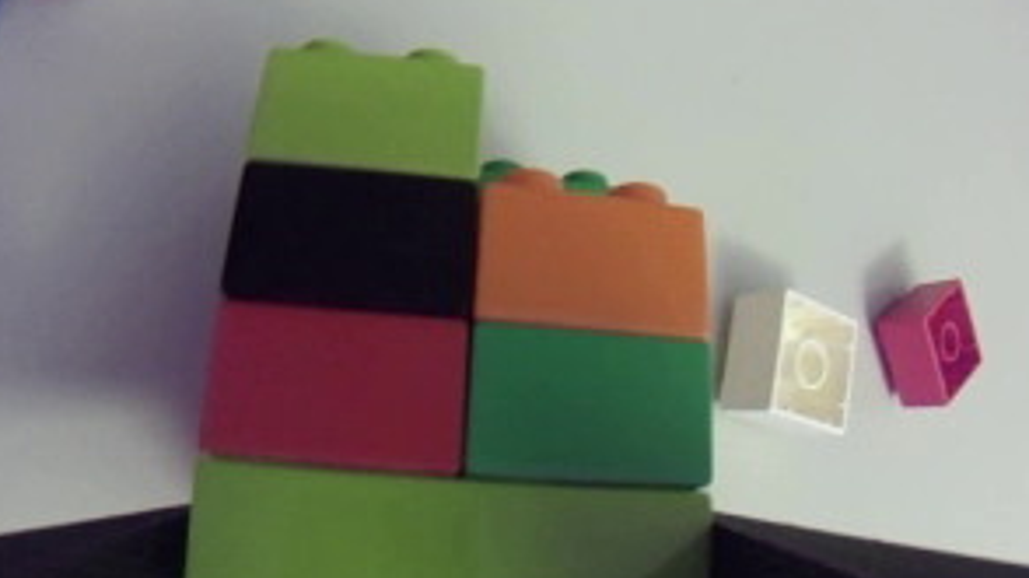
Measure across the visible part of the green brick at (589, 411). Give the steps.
Actual span ≈ 1.9 cm
Edges: (586, 483), (594, 336)
Span in pixels = sqrt((594 - 586)^2 + (483 - 336)^2) = 147 px
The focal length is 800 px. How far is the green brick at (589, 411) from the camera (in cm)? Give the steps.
Distance = focal length * actual span / span in pixels = 800 * 1.9 / 147 = 10.3 cm
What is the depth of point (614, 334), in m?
0.10
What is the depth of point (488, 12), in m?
0.18
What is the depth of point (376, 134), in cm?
10.9
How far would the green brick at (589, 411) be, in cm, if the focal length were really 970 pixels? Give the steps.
Distance = focal length * actual span / span in pixels = 970 * 1.9 / 147 = 12.5 cm
